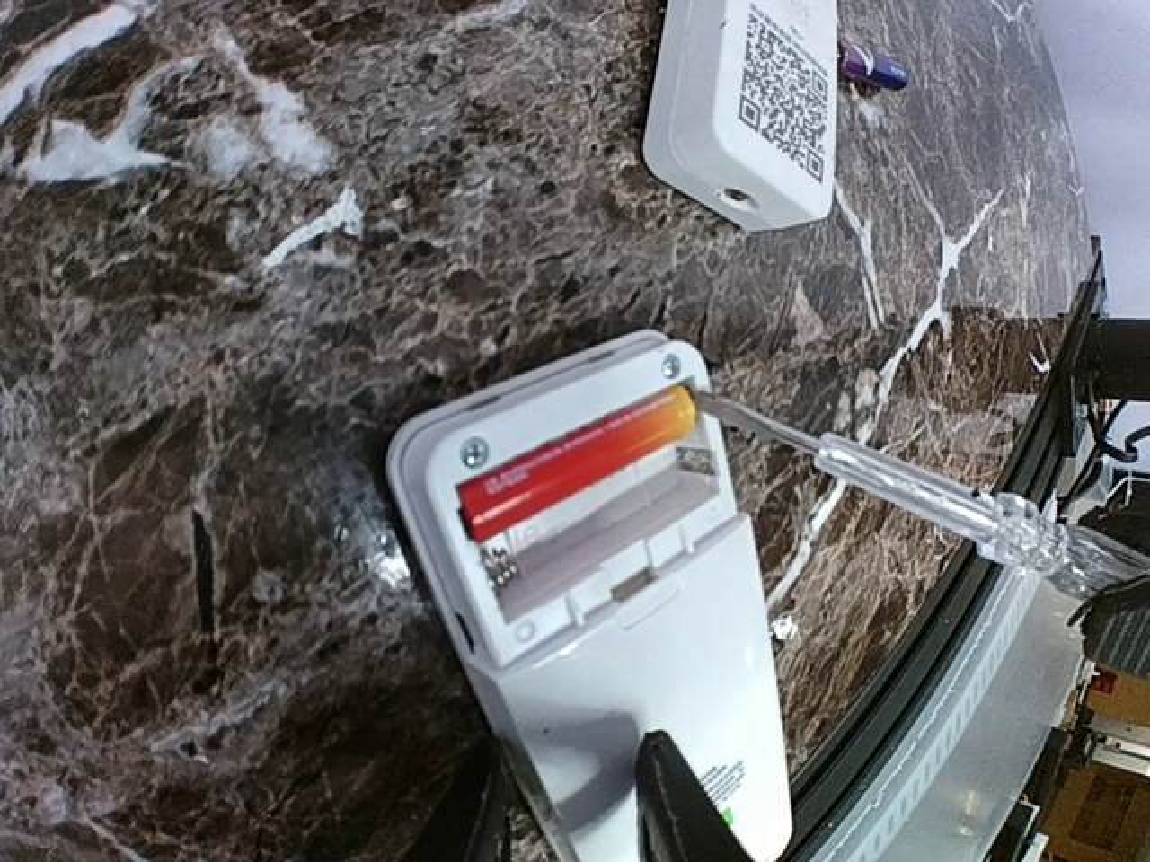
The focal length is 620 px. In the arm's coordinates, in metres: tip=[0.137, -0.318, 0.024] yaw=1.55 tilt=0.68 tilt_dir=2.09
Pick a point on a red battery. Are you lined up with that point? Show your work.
Red battery: pixel (521, 489)
Where the gripper would land, going straight down: (574, 760)
Error right in the picture ≈ -0.009 m
Error up in the picture ≈ 0.048 m
Picture right, in the arm's axes = (cos(yaw), sin(yaw)) = (cos(1.55), sin(1.55)) = (0.021, 1.000)
Picture up, in the arm's axes = (-sin(yaw), cos(yaw)) = (-1.000, 0.021)
Move = error right · picture right + error up · picture up = -0.009 · (0.021, 1.000) + 0.048 · (-1.000, 0.021) = (-0.048, -0.008) m
Goal = tip + move = (0.137, -0.318) + (-0.048, -0.008) = (0.089, -0.326) m
Distance to move = √((-0.048)² + (-0.008)²) = 0.049 m
Lined up (within 0.02 m)? 0.049 ≥ 0.02, so no
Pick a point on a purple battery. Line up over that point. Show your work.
Purple battery: pixel (865, 67)
Where the gripper would land, going straight down: (574, 760)
Error right in the picture ≈ 0.103 m
Error up in the picture ≈ 0.150 m
Picture right, in the arm's axes = (cos(yaw), sin(yaw)) = (cos(1.55), sin(1.55)) = (0.021, 1.000)
Picture up, in the arm's axes = (-sin(yaw), cos(yaw)) = (-1.000, 0.021)
Move = error right · picture right + error up · picture up = 0.103 · (0.021, 1.000) + 0.150 · (-1.000, 0.021) = (-0.148, 0.106) m
Goal = tip + move = (0.137, -0.318) + (-0.148, 0.106) = (-0.011, -0.212) m
Distance to move = √((-0.148)² + 0.106²) = 0.182 m
Already lined up (within 0.02 m)? 0.182 ≥ 0.02, so no
